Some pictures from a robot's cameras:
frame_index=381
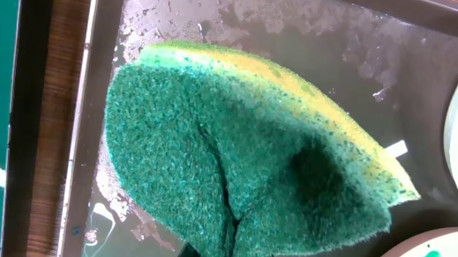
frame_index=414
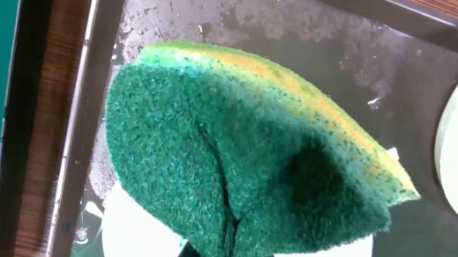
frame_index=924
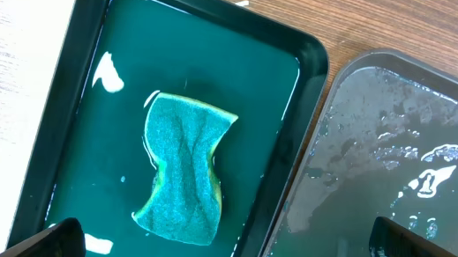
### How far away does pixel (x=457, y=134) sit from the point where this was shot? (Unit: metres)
0.285 metres

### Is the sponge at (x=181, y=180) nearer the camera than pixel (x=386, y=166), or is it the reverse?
the sponge at (x=181, y=180)

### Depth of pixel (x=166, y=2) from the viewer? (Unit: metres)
0.239 metres

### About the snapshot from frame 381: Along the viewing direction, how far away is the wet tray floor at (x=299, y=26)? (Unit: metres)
0.188 metres

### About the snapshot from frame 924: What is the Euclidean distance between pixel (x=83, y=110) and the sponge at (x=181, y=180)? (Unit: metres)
0.103 metres

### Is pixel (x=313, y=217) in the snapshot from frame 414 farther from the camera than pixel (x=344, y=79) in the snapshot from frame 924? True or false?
false

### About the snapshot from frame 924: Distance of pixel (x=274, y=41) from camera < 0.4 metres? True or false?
true

